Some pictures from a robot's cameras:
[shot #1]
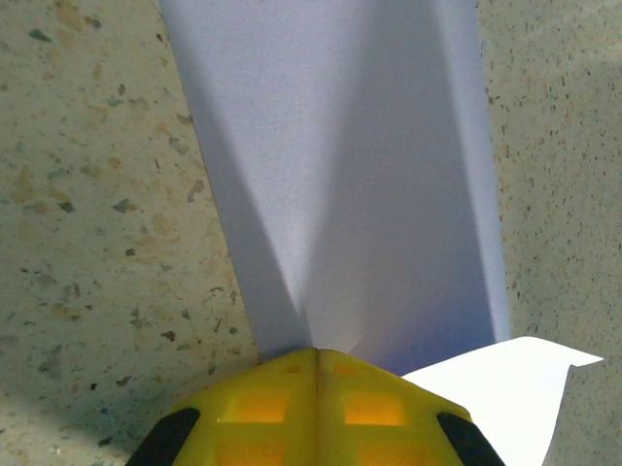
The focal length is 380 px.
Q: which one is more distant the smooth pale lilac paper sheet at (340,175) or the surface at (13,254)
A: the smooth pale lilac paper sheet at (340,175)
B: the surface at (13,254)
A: A
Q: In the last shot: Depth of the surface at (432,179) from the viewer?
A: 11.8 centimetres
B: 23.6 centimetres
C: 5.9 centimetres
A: A
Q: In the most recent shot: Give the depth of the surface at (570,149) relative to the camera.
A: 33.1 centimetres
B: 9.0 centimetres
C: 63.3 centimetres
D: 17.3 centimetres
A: D
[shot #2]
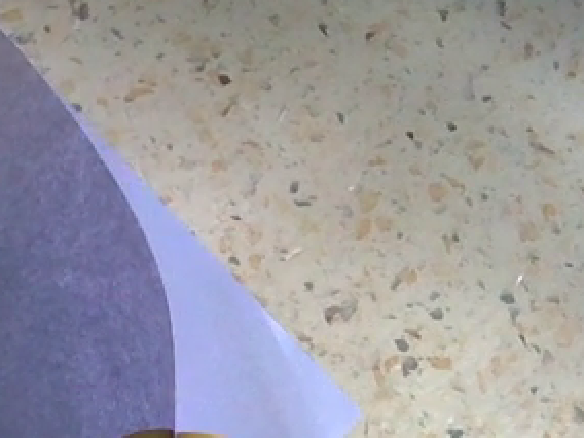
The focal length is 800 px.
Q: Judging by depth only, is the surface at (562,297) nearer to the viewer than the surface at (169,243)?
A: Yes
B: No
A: B
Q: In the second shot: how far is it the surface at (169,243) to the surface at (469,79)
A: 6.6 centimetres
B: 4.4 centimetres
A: A
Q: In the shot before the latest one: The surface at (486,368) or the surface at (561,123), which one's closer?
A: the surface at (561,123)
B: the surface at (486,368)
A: B
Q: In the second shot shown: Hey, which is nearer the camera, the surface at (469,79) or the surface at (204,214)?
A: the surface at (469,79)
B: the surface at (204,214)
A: B
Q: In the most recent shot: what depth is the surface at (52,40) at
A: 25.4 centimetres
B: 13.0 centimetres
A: B
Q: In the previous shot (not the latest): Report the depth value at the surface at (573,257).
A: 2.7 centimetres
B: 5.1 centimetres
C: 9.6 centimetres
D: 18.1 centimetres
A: D
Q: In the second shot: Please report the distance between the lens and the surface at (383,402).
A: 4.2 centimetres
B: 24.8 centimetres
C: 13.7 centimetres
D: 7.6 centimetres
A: C
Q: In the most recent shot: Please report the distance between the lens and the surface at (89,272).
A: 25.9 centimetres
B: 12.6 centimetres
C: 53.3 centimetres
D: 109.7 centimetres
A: B
